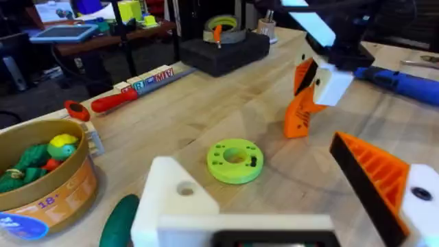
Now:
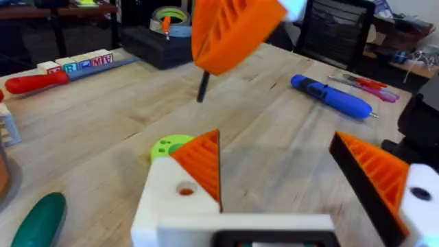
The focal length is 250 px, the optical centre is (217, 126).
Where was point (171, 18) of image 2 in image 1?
[222, 26]
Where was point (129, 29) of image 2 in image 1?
[186, 42]
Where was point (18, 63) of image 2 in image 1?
[101, 85]
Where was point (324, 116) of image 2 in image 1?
[397, 107]
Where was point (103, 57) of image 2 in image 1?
[164, 72]
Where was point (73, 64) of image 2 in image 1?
[141, 81]
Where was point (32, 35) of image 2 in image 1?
[111, 59]
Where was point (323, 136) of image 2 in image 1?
[395, 130]
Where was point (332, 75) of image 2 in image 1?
[406, 59]
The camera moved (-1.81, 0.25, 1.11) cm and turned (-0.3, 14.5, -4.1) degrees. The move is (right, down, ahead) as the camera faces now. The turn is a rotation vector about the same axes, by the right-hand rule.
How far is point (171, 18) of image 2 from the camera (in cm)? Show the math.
In image 1: (222, 26)
Lens distortion: small
Corrected for the turn = (222, 26) rotated by (0.3, -14.5, 4.1) degrees = (165, 20)
Disparity in x = 165 - 171 = -6 px, too small to triangulate
Depth by eye: about 71.7 cm
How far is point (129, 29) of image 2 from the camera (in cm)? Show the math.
In image 1: (186, 42)
Lens distortion: small
Corrected for the turn = (186, 42) rotated by (0.3, -14.5, 4.1) degrees = (125, 31)
Disparity in x = 125 - 129 = -4 px, too small to triangulate
Depth by eye: about 68.1 cm
